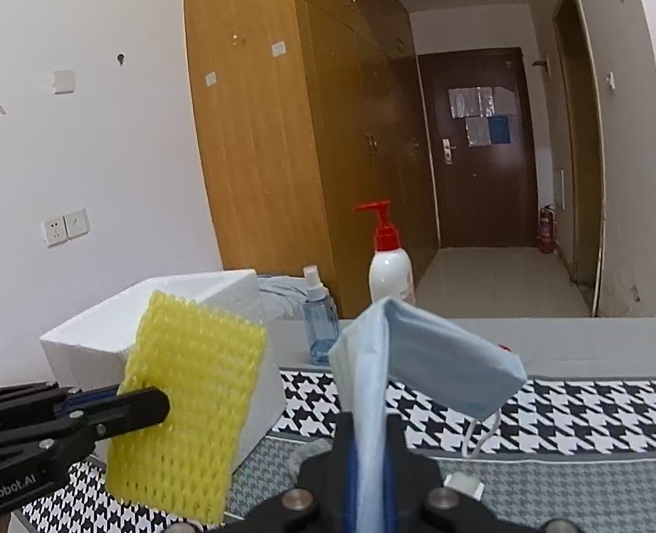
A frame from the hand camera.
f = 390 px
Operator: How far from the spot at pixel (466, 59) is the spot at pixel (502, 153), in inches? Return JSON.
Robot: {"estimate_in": 40.1}
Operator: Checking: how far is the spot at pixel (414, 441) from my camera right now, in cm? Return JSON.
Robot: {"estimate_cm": 31.6}
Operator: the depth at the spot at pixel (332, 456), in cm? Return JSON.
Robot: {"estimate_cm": 8.8}
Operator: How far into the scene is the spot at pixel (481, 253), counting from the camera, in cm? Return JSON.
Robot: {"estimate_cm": 351.2}
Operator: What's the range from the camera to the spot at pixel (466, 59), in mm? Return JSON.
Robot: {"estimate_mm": 3229}
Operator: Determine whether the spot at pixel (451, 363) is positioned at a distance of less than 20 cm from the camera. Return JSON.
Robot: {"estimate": true}
